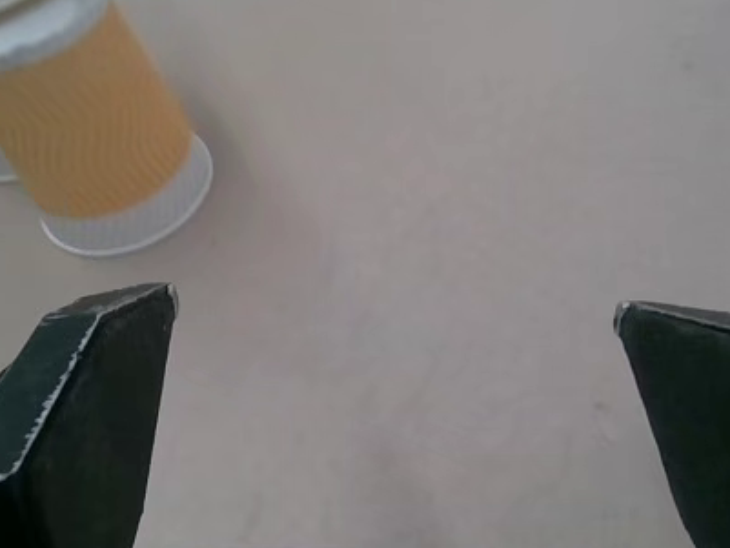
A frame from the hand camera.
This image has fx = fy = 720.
Query: Which of the two, the surface at (x=719, y=188) or the surface at (x=610, y=64), is further from the camera? Tell me briefly.
Result: The surface at (x=610, y=64) is deeper.
Query: Range to the surface at (x=652, y=202) (centimeters)? Round it. Tell me briefly.
Result: 25 centimetres from the camera.
Query: Could you check if the surface at (x=485, y=253) is closer to the camera than 50 centimetres? Write 1 for yes and 0 for no.
Result: 1
Query: For this image, determine the depth of the surface at (x=230, y=44). Use centimeters. Round it. Tell me briefly.
Result: Close to 34 centimetres.
Query: Check the photo: how much farther is the surface at (x=714, y=186) than the surface at (x=501, y=541) (centimeters)? Round it. Tell me briefly.
Result: The surface at (x=714, y=186) is farther by 6 centimetres.
